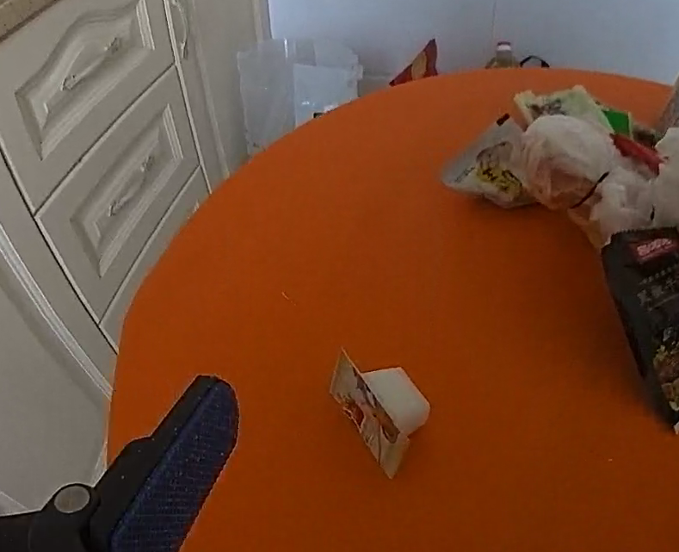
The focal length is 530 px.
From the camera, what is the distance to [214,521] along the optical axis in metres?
0.259

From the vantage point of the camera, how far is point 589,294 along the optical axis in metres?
0.322

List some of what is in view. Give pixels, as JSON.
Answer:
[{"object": "cup", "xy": [385, 409]}, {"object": "clear container", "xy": [298, 86]}]

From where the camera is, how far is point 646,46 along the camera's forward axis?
3.146ft

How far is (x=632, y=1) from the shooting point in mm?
900

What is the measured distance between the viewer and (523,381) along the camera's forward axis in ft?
0.961

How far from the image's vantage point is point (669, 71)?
973 mm

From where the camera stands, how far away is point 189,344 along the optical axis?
32.8cm
